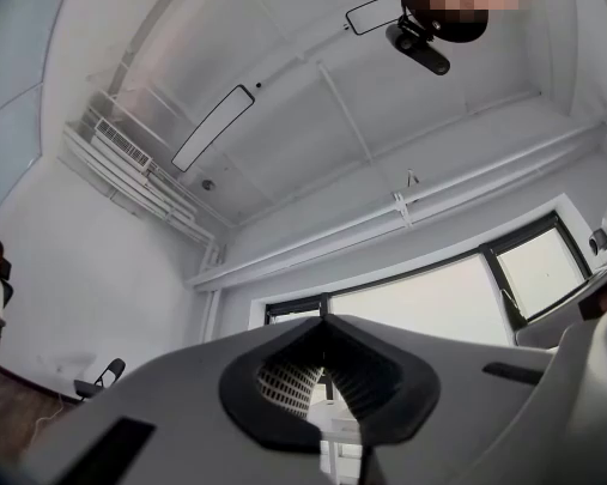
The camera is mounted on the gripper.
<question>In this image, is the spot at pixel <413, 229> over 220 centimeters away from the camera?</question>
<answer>no</answer>
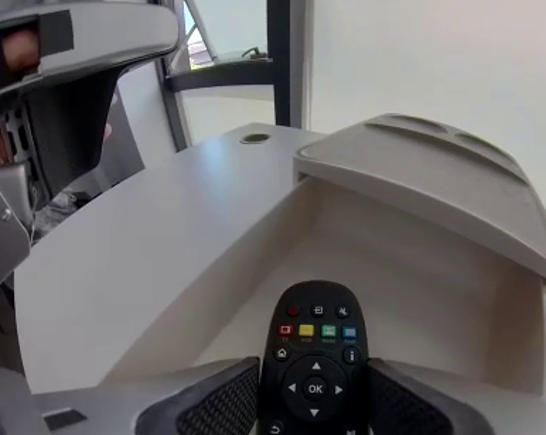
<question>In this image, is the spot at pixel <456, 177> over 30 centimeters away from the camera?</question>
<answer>no</answer>
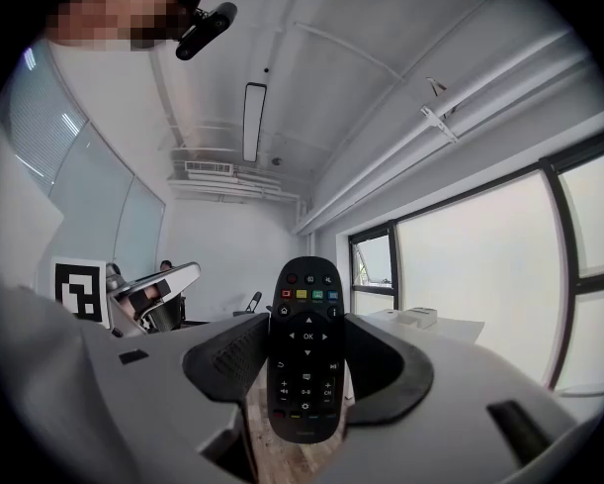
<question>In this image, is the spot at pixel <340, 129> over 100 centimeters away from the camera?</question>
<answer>yes</answer>
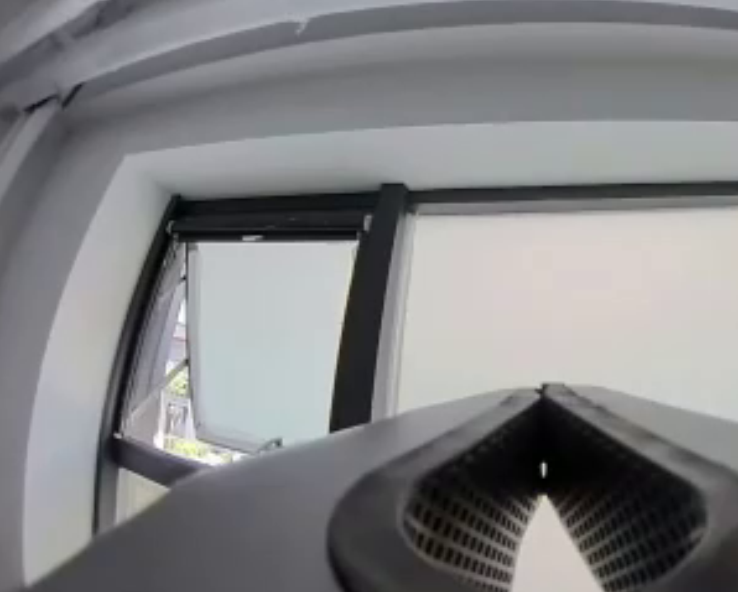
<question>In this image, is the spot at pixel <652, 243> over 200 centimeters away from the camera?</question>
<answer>no</answer>
